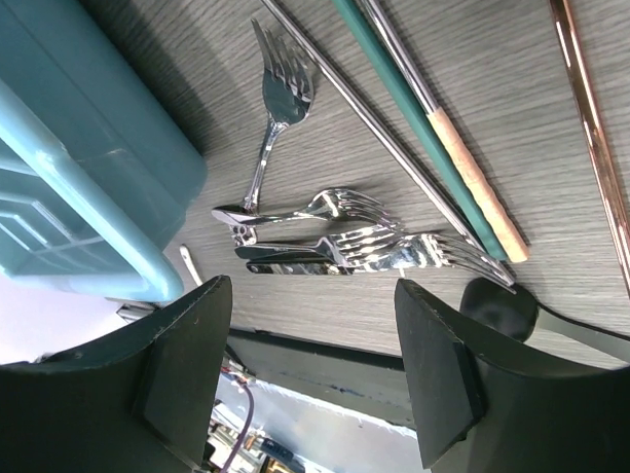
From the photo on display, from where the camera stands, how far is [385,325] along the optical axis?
294mm

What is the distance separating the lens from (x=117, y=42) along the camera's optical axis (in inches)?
8.92

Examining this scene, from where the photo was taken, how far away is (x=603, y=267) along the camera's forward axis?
16.6 centimetres

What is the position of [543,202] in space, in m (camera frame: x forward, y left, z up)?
(0.160, -0.092, 0.014)

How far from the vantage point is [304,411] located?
0.581 m

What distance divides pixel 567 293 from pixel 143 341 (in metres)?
0.185

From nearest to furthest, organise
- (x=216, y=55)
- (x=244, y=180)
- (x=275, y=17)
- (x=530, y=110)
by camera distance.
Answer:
(x=530, y=110)
(x=275, y=17)
(x=216, y=55)
(x=244, y=180)

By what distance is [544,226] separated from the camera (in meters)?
0.167

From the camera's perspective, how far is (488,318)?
0.651ft

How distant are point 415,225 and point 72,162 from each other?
0.514 ft

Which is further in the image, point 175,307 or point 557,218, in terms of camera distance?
point 557,218

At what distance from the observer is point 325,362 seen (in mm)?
405

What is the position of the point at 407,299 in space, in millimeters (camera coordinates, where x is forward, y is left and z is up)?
(127, -29, -20)

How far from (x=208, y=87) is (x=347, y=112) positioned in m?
0.084

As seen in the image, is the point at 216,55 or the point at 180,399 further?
the point at 216,55

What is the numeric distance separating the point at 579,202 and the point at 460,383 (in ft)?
0.362

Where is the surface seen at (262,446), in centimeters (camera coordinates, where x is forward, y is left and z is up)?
(88.7, 11.6, -46.5)

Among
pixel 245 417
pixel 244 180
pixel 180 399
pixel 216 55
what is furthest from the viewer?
pixel 245 417

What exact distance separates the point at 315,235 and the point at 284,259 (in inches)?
1.53

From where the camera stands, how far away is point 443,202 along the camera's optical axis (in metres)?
0.181

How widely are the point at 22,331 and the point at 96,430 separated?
0.843 metres

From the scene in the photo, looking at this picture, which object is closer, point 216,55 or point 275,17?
point 275,17

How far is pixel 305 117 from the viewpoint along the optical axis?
0.631ft
